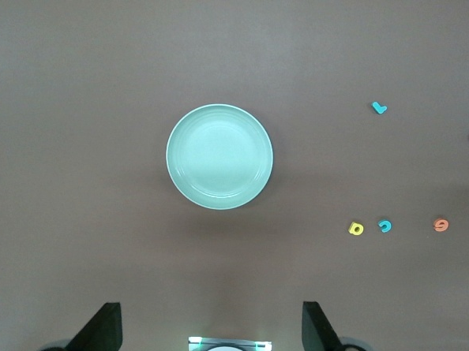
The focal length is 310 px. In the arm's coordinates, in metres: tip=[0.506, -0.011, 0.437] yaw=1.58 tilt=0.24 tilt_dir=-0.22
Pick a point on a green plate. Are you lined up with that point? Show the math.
Green plate: at (219, 155)
Where the gripper would land: (239, 152)
Offset right in the image ≈ -0.037 m
Offset up in the image ≈ -0.006 m
Image right, in the arm's axes = (cos(yaw), sin(yaw)) = (cos(1.58), sin(1.58)) = (-0.009, 1.000)
Image up, in the arm's axes = (-sin(yaw), cos(yaw)) = (-1.000, -0.009)
Move = offset right · image right + offset up · image up = -0.037 · (-0.009, 1.000) + (-0.006) · (-1.000, -0.009) = (0.006, -0.037) m
New position = tip + move = (0.506, -0.011) + (0.006, -0.037) = (0.512, -0.048) m
Distance to move = √(0.006² + (-0.037)²) = 0.037 m
Lined up (within 0.02 m)? 0.037 ≥ 0.02, so no
